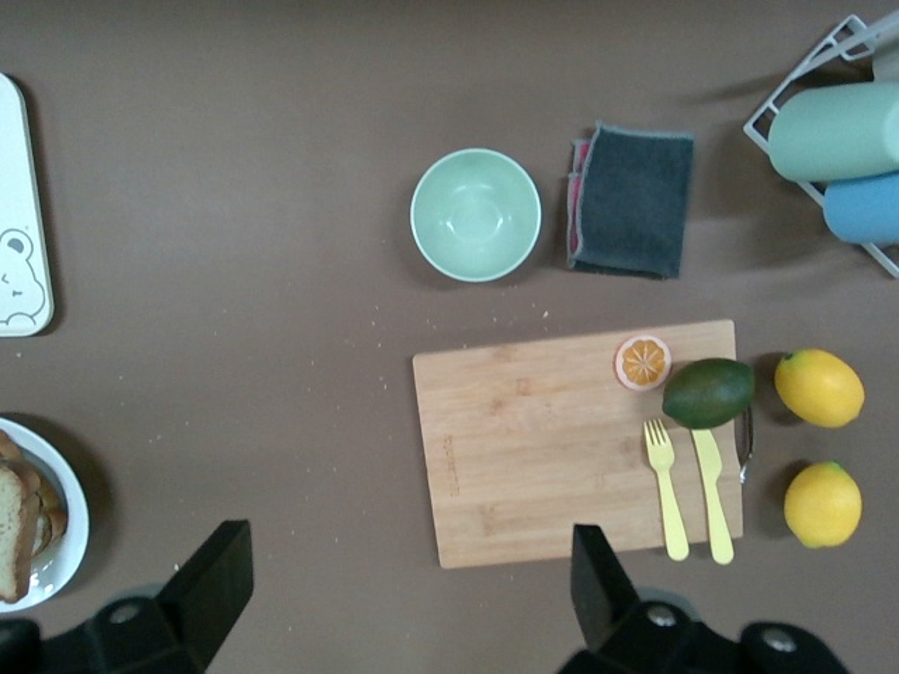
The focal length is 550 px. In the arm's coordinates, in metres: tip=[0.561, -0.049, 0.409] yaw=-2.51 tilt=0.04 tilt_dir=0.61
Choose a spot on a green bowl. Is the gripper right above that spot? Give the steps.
Green bowl: pixel (475, 200)
Where the gripper would land: (452, 352)
Gap right in the image ≈ 0.024 m
Gap up in the image ≈ 0.152 m
Image right, in the arm's axes = (cos(yaw), sin(yaw)) = (cos(-2.51), sin(-2.51)) = (-0.807, -0.590)
Image up, in the arm's axes = (-sin(yaw), cos(yaw)) = (0.590, -0.807)
Move = gap right × image right + gap up × image up = 0.024 × (-0.807, -0.590) + 0.152 × (0.590, -0.807) = (0.070, -0.137) m
Target = tip + move = (0.561, -0.049) + (0.070, -0.137) = (0.631, -0.186) m
Length of the move = √(0.070² + (-0.137)²) = 0.154 m
Lined up (within 0.02 m)? 0.154 ≥ 0.02, so no
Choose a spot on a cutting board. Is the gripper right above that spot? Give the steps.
Cutting board: pixel (531, 427)
Where the gripper would land: (452, 352)
Gap right in the image ≈ 0.080 m
Gap up in the image ≈ -0.080 m
Image right, in the arm's axes = (cos(yaw), sin(yaw)) = (cos(-2.51), sin(-2.51)) = (-0.807, -0.590)
Image up, in the arm's axes = (-sin(yaw), cos(yaw)) = (0.590, -0.807)
Move = gap right × image right + gap up × image up = 0.080 × (-0.807, -0.590) + (-0.080) × (0.590, -0.807) = (-0.112, 0.017) m
Target = tip + move = (0.561, -0.049) + (-0.112, 0.017) = (0.449, -0.032) m
Length of the move = √((-0.112)² + 0.017²) = 0.113 m
Lined up (within 0.02 m)? 0.113 ≥ 0.02, so no
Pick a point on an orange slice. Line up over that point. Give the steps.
Orange slice: pixel (644, 357)
Where the gripper would land: (452, 352)
Gap right in the image ≈ 0.193 m
Gap up in the image ≈ -0.006 m
Image right, in the arm's axes = (cos(yaw), sin(yaw)) = (cos(-2.51), sin(-2.51)) = (-0.807, -0.590)
Image up, in the arm's axes = (-sin(yaw), cos(yaw)) = (0.590, -0.807)
Move = gap right × image right + gap up × image up = 0.193 × (-0.807, -0.590) + (-0.006) × (0.590, -0.807) = (-0.159, -0.109) m
Target = tip + move = (0.561, -0.049) + (-0.159, -0.109) = (0.402, -0.158) m
Length of the move = √((-0.159)² + (-0.109)²) = 0.193 m
Already lined up (within 0.02 m)? 0.193 ≥ 0.02, so no
